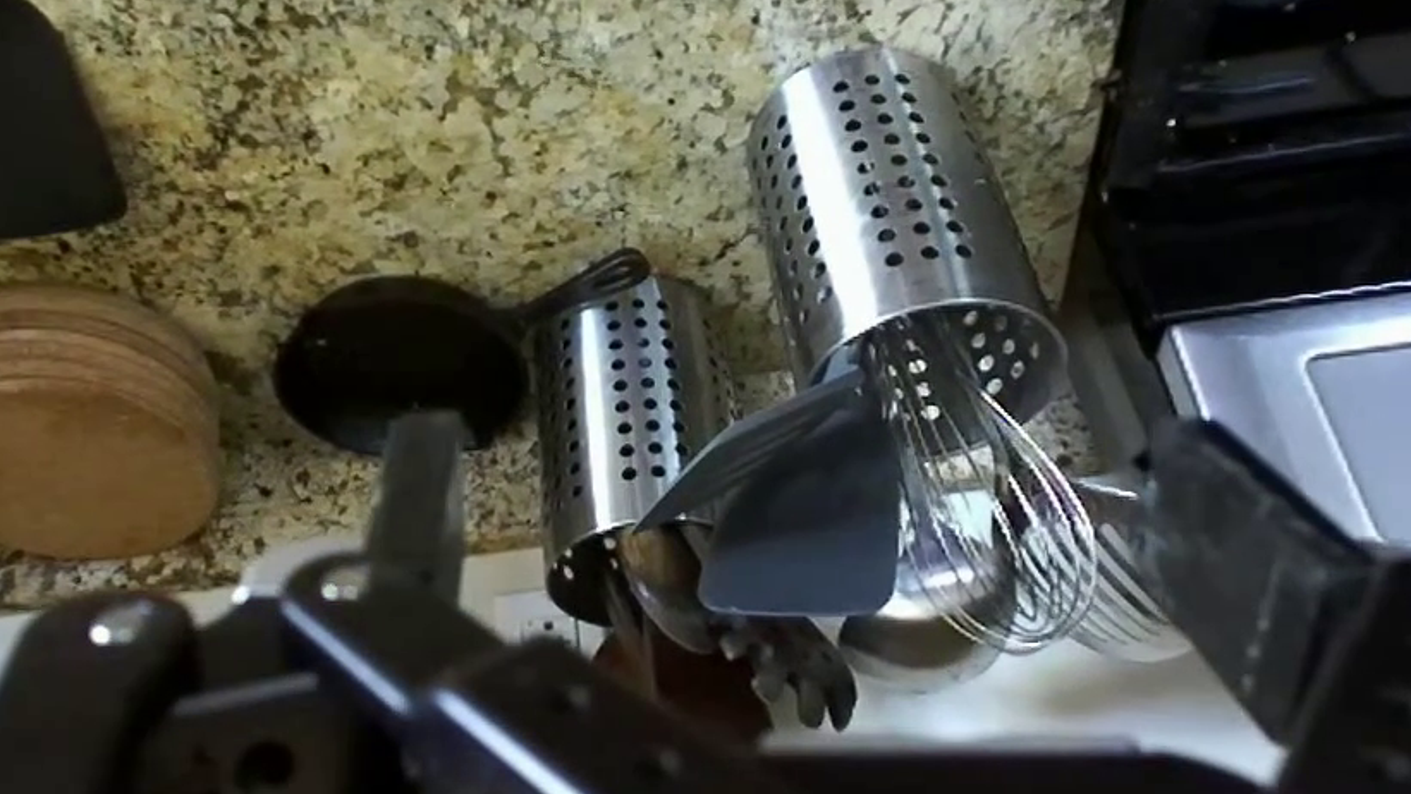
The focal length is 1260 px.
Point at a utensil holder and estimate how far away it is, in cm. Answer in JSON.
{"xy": [880, 205], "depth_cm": 57.5}
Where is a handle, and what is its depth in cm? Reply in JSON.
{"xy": [621, 268], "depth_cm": 72.7}
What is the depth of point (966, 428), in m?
0.60
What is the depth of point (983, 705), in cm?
69.5
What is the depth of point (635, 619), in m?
0.66
